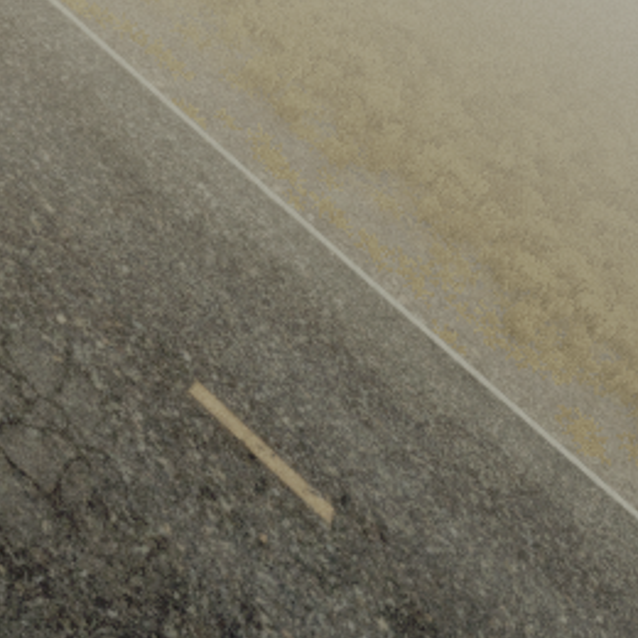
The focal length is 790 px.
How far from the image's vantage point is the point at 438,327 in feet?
37.4

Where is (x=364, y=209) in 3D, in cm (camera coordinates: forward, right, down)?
(1221, 68, -174)

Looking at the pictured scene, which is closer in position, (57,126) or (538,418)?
(57,126)

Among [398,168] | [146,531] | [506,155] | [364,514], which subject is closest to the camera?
[146,531]

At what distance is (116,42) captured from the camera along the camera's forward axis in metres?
10.8

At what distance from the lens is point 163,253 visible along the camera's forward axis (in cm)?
865

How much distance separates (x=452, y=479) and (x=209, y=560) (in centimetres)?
339

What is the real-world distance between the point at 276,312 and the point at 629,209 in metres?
12.1

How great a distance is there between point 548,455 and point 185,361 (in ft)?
17.3

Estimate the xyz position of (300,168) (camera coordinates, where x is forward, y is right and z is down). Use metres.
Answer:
(11.84, -0.29, -2.33)

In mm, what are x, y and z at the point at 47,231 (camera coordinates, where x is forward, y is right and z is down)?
(7806, -2782, -895)

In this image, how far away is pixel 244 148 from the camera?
11.2 meters

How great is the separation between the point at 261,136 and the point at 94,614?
23.7 ft

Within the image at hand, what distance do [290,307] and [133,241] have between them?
2068mm

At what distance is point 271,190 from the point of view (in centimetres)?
1079

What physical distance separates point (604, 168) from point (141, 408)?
48.3 ft

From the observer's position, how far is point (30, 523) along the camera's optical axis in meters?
6.30

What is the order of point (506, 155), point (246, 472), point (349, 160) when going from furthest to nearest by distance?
1. point (506, 155)
2. point (349, 160)
3. point (246, 472)

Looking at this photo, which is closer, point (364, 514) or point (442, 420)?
point (364, 514)

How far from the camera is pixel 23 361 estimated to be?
6906mm

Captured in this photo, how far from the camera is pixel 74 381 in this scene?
7130 millimetres

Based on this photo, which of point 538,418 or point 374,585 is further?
point 538,418

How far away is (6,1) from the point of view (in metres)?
9.54
